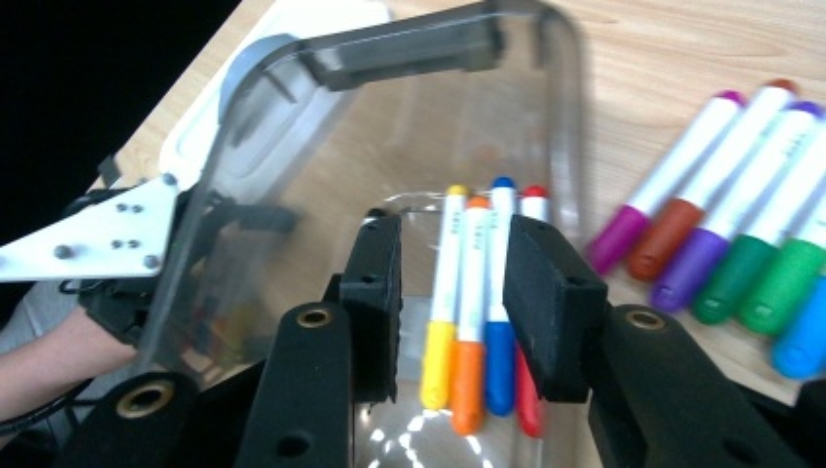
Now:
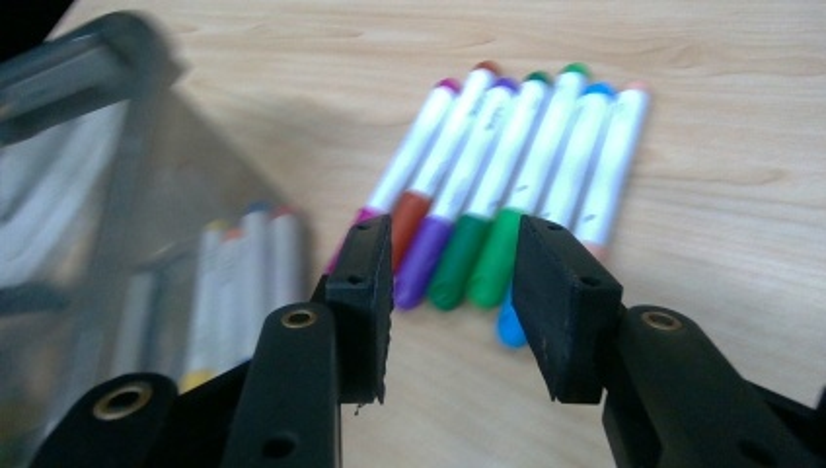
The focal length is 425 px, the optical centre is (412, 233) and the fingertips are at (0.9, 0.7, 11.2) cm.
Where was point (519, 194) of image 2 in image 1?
[819, 228]
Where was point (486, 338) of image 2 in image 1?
[745, 360]
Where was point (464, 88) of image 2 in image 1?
[752, 104]
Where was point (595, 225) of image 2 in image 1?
out of view
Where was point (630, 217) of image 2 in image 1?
out of view
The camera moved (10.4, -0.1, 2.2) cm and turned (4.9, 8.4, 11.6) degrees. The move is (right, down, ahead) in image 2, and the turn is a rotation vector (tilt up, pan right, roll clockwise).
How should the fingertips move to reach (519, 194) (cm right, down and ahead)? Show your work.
Match in image 1: (819, 228)
Lens distortion: small
Corrected for the turn = (819, 228) rotated by (-4.9, -8.4, -11.6) degrees = (708, 196)
Disparity in x = 708 - 519 = 189 px
Pixels from centre = 708 - 412 = 296 px
Depth = (focal length * move right - pixels from centre * move ahead) / disparity = (425 * 10.4 - 296 * 2.2) / 189 = (4420 - 651.2) / 189 = 3768.8 / 189 = 19.9 cm
Right of the camera = (x - centre x) * depth / focal length = (519 - 412) * 19.9 / 425 = 5.0 cm
Down from the camera = (y - centre y) * depth / focal length = (194 - 233) * 19.9 / 425 = -1.8 cm
Offset = (right, down, depth) - fingertips = (5.0, -1.8, 19.9) - (0.9, 0.7, 11.2) = (4.1, -2.5, 8.7) cm
Between the fingers? no
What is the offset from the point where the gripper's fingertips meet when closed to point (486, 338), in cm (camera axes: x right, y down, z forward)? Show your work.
Match in image 1: (745, 360)
Lens distortion: small
Corrected for the turn = (745, 360) rotated by (-4.9, -8.4, -11.6) degrees = (680, 327)
Disparity in x = 680 - 486 = 194 px
Pixels from centre = 680 - 412 = 268 px
Depth = (focal length * move right - pixels from centre * move ahead) / disparity = (425 * 10.4 - 268 * 2.2) / 194 = (4420 - 589.6) / 194 = 3830.4 / 194 = 19.7 cm
Right of the camera = (x - centre x) * depth / focal length = (486 - 412) * 19.7 / 425 = 3.4 cm
Down from the camera = (y - centre y) * depth / focal length = (338 - 233) * 19.7 / 425 = 4.9 cm
Offset = (right, down, depth) - fingertips = (3.4, 4.9, 19.7) - (0.9, 0.7, 11.2) = (2.5, 4.2, 8.5) cm
Between the fingers? no
